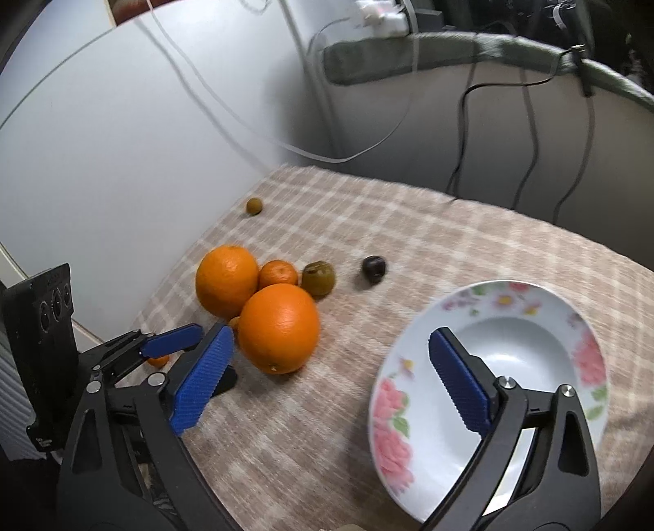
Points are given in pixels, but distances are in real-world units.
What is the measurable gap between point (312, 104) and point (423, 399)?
53.8cm

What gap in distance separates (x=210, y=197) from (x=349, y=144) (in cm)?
31.2

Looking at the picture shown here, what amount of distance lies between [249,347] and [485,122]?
1.356 feet

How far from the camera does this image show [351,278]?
243 mm

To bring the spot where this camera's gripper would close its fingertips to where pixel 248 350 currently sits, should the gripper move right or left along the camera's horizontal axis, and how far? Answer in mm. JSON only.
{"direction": "left", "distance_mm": 61}

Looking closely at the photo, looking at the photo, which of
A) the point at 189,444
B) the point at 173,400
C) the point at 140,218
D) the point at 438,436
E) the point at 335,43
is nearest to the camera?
the point at 173,400

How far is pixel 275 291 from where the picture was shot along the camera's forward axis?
188 millimetres

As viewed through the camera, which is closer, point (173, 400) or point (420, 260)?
point (173, 400)

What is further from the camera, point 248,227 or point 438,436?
point 248,227

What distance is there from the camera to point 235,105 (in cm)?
34.6

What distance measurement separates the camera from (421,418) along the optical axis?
5.19 inches

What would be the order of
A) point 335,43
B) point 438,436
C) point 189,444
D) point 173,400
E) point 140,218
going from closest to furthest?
point 173,400
point 438,436
point 189,444
point 140,218
point 335,43

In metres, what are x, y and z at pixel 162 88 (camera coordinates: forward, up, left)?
(0.240, 0.245, 0.242)

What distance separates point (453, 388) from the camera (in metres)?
0.082

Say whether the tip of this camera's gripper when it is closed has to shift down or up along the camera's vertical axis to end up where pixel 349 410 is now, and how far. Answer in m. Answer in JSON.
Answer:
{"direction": "down", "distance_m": 0.075}

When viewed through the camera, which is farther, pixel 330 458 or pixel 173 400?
pixel 330 458

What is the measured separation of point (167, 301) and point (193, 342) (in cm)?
15.5

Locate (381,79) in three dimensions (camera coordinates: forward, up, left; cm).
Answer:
(33.9, 30.0, -8.7)

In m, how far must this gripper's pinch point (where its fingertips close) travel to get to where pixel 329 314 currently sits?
0.096

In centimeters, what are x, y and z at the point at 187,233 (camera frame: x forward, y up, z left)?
(36.2, 4.1, 23.1)

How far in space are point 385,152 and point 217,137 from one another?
31.2cm

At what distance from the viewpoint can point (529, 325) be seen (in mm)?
139

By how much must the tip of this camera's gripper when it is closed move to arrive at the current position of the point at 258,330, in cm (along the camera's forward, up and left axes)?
(3.8, -1.5, 5.1)

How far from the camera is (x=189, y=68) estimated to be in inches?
10.08

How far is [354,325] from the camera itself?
209mm

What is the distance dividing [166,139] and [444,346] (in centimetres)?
40.4

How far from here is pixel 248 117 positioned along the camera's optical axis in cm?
37.2
